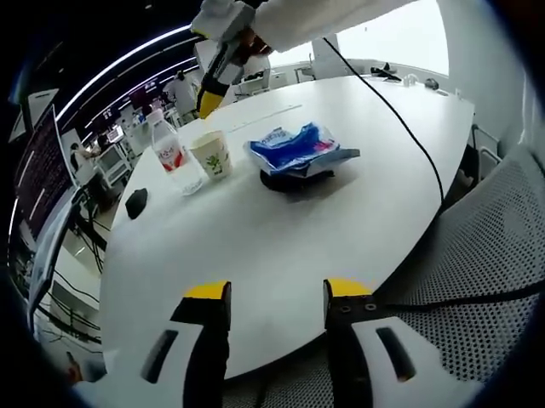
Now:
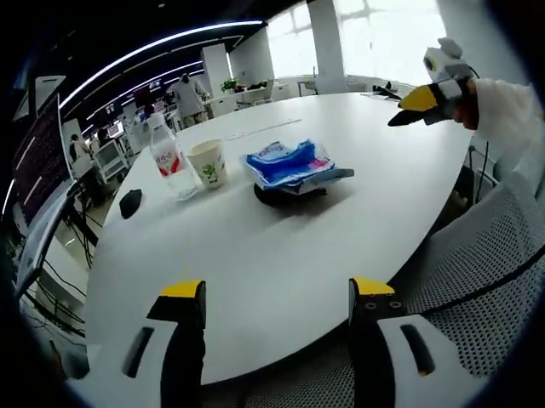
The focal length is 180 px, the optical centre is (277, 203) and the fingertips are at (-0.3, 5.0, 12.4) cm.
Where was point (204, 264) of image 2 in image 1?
[216, 258]
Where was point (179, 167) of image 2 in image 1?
[182, 161]
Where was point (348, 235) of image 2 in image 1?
[358, 216]
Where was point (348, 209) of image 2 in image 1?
[357, 190]
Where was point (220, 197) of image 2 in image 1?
[227, 188]
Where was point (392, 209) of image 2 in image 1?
[400, 188]
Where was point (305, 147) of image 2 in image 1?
[308, 130]
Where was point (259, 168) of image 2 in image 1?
[263, 153]
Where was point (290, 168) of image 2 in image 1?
[295, 152]
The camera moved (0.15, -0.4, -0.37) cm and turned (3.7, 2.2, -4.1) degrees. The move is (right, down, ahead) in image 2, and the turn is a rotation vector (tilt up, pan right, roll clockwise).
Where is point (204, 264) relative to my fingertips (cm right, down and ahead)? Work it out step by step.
Same point in image 1: (216, 258)
Lens distortion: small
Without the rotation = (216, 258) rotated by (-3.7, -2.2, 4.1) degrees = (202, 267)
Disparity in y = 267 − 264 = 3 px, too small to triangulate
Depth by eye ≈ 20.7 cm
Right of the camera ≈ -9.4 cm
Down from the camera ≈ 7.9 cm
From the fingertips = (right, down, depth) − fingertips = (-9.4, 7.9, 20.7) − (-0.3, 5.0, 12.4) = (-9.1, 2.9, 8.3) cm
Between the fingers? no
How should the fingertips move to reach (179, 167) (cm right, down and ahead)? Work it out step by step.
Same point in image 1: (182, 161)
Lens distortion: too large to triangulate
Depth by eye ≈ 28.3 cm
Right of the camera ≈ -17.7 cm
Down from the camera ≈ -6.4 cm
From the fingertips = (right, down, depth) − fingertips = (-17.7, -6.4, 28.3) − (-0.3, 5.0, 12.4) = (-17.4, -11.4, 15.9) cm
Between the fingers? no
